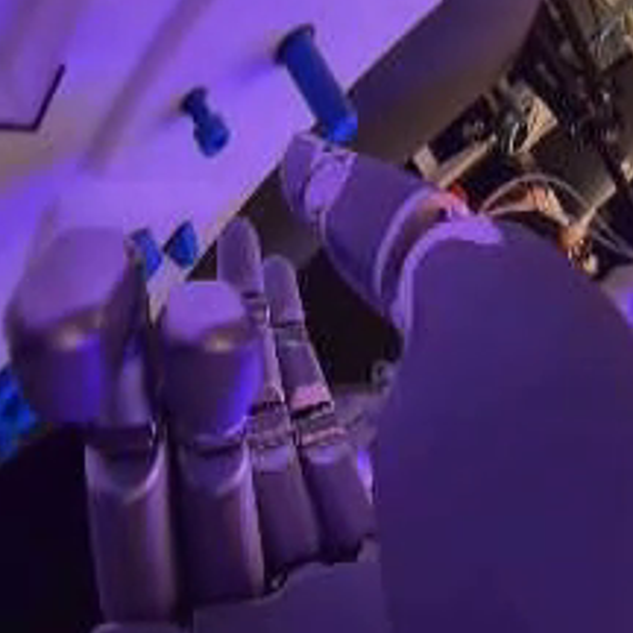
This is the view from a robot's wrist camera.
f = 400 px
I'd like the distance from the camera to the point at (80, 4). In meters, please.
0.085 m
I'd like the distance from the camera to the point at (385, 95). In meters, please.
0.326 m
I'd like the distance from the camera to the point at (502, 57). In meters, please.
0.465 m
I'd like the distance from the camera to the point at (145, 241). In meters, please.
0.201 m
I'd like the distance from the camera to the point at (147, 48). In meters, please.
0.117 m
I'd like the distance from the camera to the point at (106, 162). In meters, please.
0.147 m
